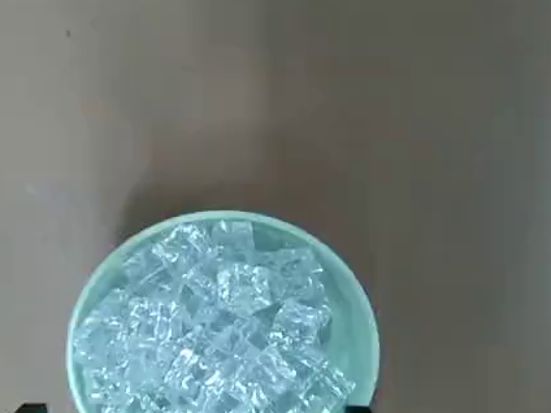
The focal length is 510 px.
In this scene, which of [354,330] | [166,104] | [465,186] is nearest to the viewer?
[354,330]

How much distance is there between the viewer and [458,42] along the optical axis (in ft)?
0.847

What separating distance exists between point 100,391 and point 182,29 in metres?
0.171

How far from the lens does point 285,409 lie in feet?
0.743

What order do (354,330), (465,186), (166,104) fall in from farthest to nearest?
1. (465,186)
2. (166,104)
3. (354,330)

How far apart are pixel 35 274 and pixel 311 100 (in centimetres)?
16.5

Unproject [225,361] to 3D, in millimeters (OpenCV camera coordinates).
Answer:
(-23, 71, 223)

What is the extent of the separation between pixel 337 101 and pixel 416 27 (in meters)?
0.050

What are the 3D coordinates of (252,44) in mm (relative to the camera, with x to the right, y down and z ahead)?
(-11, -76, 246)

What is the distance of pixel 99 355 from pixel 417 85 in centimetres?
19.8

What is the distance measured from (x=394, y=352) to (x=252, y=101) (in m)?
0.154

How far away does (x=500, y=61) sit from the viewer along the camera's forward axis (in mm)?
262

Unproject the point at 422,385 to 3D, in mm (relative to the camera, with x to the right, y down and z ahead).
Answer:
(82, 100, 283)

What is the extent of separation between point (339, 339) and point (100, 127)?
15.1cm

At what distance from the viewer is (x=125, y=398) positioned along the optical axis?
215 millimetres

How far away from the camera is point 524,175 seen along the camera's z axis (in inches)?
10.73

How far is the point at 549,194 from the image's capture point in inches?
10.85

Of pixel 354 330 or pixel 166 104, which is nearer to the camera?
pixel 354 330

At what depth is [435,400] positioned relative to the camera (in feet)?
0.937

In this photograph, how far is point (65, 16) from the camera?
23.3 cm

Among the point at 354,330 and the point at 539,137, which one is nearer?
the point at 354,330

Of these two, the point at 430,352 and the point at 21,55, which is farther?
the point at 430,352

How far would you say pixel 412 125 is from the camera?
10.29 inches
